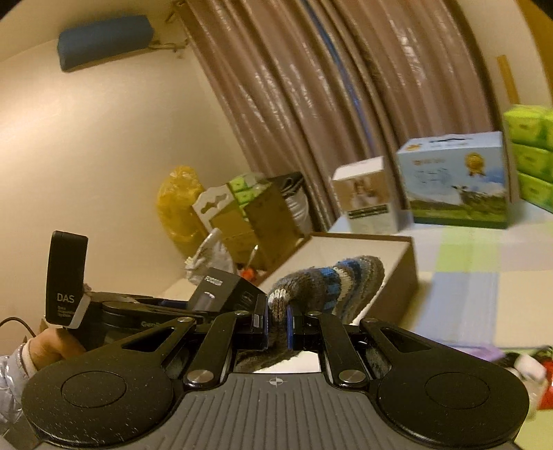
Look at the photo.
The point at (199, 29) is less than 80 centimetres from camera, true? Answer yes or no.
no

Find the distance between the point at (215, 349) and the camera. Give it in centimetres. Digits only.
6.8

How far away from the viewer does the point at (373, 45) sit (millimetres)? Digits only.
1051

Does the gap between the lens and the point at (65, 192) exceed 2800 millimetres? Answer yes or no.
no

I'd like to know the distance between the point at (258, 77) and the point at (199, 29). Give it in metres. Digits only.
0.822

